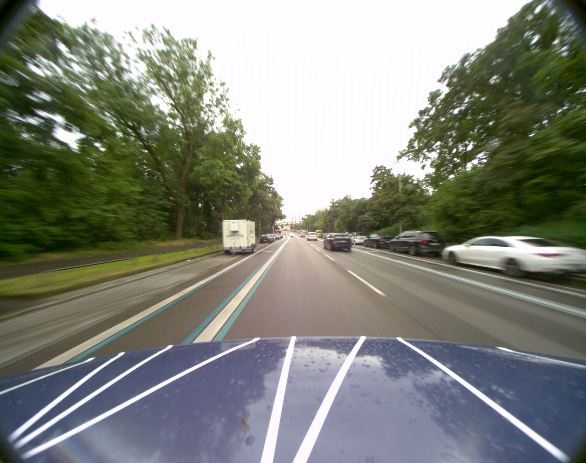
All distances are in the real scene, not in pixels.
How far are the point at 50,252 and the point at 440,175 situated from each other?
4285 cm

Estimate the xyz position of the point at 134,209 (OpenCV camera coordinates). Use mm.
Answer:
(-13468, -2095, 17354)

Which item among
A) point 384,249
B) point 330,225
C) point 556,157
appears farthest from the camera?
point 330,225

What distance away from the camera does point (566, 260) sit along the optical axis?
241 inches

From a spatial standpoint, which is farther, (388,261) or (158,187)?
(158,187)

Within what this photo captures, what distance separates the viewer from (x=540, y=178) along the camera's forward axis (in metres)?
10.7

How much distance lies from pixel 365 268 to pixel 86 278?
10132 mm

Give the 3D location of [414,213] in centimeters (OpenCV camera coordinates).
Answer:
(1161, -199, 1978)

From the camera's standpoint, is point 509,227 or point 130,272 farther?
point 509,227

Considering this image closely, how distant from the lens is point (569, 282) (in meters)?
6.82

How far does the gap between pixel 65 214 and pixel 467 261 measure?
20.2 meters

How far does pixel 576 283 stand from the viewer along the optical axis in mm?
6731

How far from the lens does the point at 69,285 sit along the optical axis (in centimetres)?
585

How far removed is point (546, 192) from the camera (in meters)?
11.9

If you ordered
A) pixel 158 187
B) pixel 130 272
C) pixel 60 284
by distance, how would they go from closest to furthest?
pixel 60 284 → pixel 130 272 → pixel 158 187

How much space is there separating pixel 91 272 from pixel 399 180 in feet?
81.8

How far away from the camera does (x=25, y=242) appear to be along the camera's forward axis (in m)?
9.81

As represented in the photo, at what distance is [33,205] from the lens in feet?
36.2

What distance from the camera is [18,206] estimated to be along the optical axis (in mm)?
10291

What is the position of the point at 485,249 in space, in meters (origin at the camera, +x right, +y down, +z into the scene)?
(7.64, 0.63, 8.23)

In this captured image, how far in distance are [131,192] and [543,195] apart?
26.5 meters

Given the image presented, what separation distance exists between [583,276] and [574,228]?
17.4 ft

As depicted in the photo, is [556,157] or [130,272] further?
[556,157]
